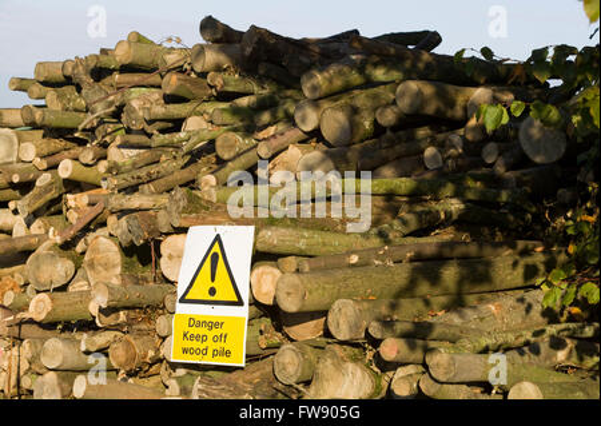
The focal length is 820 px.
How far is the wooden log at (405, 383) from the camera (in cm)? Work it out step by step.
Endpoints: (421, 365), (393, 397)
Real size ~ 33.6 cm
Size in pixels = sqrt((421 - 393)**2 + (397 - 365)**2) = 43 px
Distance = focal length * real size / size in pixels = 820 * 33.6 / 43 = 640.7 cm
